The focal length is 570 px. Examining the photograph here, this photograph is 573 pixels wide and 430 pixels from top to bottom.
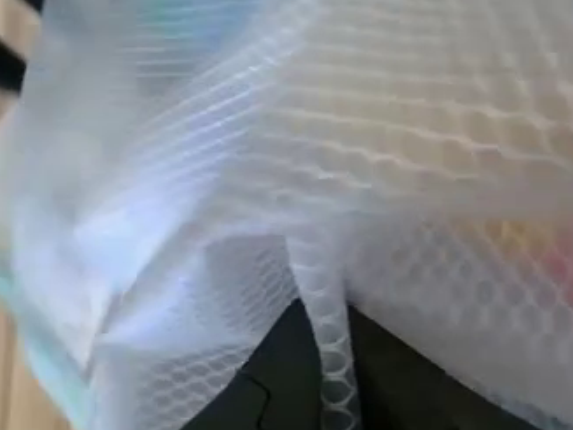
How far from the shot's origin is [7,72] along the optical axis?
20.0 cm

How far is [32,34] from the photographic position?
322mm

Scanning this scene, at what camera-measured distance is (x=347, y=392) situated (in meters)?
0.082

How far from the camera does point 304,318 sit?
94 mm

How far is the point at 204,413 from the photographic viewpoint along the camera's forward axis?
63 mm

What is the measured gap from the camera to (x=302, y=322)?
0.092 m

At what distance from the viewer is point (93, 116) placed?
0.617 ft

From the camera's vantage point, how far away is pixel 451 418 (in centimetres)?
6.2
